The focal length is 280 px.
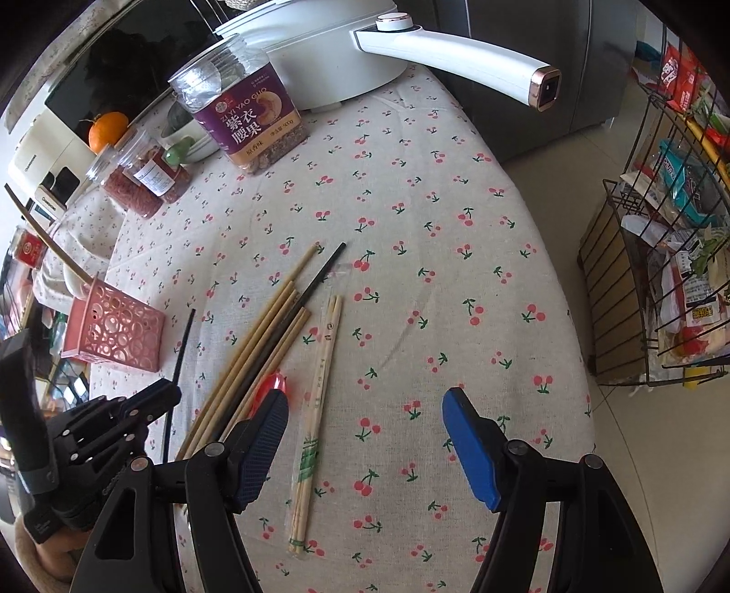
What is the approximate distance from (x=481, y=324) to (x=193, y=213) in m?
0.34

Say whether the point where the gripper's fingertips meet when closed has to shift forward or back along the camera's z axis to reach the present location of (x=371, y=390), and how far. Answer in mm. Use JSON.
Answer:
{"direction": "forward", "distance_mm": 45}

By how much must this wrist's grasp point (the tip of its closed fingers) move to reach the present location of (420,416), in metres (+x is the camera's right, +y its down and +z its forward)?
(0.031, 0.021, 0.032)

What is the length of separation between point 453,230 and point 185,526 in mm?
352

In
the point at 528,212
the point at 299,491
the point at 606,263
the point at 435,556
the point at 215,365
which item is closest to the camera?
the point at 435,556

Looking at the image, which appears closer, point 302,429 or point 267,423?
point 267,423

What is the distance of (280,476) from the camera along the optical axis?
0.17m

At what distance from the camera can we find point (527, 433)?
0.14 m

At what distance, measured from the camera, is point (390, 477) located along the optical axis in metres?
0.15

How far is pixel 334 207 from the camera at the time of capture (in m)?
0.23

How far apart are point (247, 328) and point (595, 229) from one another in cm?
51.8

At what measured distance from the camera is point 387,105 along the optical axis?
263mm

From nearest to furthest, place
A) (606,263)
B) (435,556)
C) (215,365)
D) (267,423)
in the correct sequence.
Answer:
1. (267,423)
2. (435,556)
3. (215,365)
4. (606,263)

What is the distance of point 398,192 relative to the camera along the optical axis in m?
0.22

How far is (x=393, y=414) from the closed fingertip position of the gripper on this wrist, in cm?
4.5

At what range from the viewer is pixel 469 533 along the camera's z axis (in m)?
0.13

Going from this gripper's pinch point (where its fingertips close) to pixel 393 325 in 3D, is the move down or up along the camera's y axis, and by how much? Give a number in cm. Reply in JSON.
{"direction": "up", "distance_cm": 3.3}

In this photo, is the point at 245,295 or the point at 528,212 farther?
the point at 245,295

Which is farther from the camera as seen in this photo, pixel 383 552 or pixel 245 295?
pixel 245 295

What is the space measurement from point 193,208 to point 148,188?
98 millimetres

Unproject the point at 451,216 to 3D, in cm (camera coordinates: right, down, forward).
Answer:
(6.5, -8.0, 19.9)

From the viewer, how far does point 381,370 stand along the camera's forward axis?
0.18m

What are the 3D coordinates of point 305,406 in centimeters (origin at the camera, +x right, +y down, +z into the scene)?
(-4.2, 5.8, 18.1)

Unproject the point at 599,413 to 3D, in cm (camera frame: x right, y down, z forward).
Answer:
(42.9, 17.1, 36.5)

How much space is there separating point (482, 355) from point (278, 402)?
0.12 metres

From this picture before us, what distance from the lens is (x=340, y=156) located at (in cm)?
25.0

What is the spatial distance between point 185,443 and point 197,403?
0.127ft
